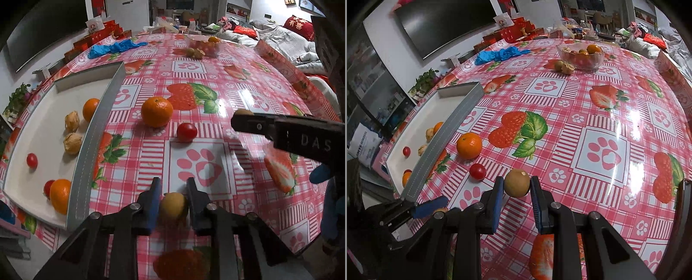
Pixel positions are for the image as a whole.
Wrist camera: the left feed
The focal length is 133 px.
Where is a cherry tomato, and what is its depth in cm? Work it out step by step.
Position in the image: (186, 132)
Edges: (176, 133), (197, 133)
Span in the image = 197 - 176 = 21 px
Physical span ≈ 2.4 cm
Distance = focal length × physical span / span in the image = 133 × 2.4 / 21 = 15.2 cm
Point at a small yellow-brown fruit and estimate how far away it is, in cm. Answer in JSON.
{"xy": [173, 205], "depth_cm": 9.5}
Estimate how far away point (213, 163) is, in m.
0.142
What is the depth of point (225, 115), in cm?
18.0
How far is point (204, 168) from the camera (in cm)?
13.9
